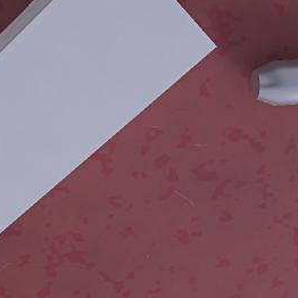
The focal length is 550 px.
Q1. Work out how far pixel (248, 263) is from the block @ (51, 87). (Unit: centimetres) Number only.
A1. 13.9

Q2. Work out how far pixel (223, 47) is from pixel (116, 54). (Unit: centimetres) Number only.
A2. 6.2

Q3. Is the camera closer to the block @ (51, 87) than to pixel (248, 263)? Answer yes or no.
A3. yes

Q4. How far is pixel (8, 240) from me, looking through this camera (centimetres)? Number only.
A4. 24.2

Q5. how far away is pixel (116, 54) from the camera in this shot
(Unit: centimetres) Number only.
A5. 16.8

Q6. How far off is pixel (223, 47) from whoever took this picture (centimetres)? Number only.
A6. 21.7

